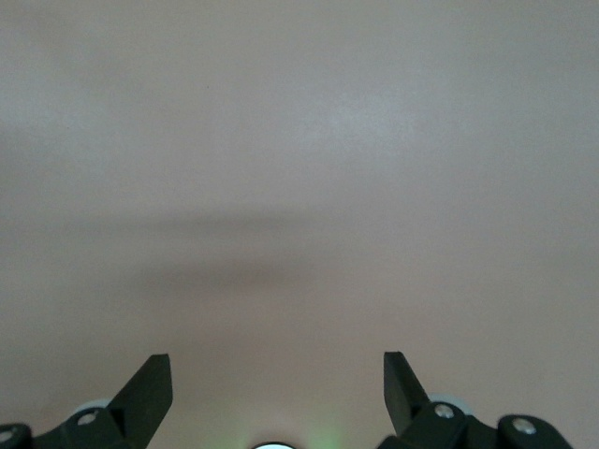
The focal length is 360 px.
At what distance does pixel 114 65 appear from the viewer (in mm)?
587

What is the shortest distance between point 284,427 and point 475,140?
2.111ft

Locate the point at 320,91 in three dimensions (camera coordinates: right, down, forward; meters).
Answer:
(0.031, -0.221, 0.592)

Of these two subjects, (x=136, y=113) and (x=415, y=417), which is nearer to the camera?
(x=415, y=417)

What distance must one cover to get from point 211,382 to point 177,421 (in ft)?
0.372

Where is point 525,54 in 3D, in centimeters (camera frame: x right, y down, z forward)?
(36.0, -27.6, 57.8)

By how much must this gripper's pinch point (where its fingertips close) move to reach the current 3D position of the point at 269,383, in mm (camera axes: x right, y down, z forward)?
(-52, 245, 531)

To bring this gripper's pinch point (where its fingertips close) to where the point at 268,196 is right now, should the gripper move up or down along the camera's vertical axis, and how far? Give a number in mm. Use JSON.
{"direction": "up", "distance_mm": 110}

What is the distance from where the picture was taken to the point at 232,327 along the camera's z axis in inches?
26.49

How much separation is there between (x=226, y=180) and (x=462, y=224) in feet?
1.376

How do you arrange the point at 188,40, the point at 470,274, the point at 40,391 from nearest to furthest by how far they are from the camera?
1. the point at 188,40
2. the point at 470,274
3. the point at 40,391

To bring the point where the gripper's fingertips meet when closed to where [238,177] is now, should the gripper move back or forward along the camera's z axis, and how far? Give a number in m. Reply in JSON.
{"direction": "forward", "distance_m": 0.457}

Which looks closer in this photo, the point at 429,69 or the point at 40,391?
the point at 429,69

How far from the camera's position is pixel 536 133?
0.602 metres

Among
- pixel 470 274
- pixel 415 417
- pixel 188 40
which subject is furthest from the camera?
pixel 470 274

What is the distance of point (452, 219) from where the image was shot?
0.631 meters

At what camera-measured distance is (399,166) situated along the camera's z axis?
2.017 ft

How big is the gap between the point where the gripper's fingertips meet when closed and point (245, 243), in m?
0.488

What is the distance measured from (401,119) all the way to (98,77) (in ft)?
1.658

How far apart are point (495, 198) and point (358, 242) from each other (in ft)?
0.813

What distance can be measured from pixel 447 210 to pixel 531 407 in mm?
432

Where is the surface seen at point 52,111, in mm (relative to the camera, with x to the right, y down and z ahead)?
(-418, -192, 601)

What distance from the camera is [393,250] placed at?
0.643 metres

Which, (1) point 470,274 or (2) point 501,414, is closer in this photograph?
(1) point 470,274

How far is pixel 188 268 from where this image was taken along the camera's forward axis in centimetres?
65.2

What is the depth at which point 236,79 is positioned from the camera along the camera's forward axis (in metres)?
0.590

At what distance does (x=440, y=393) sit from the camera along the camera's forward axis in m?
0.695
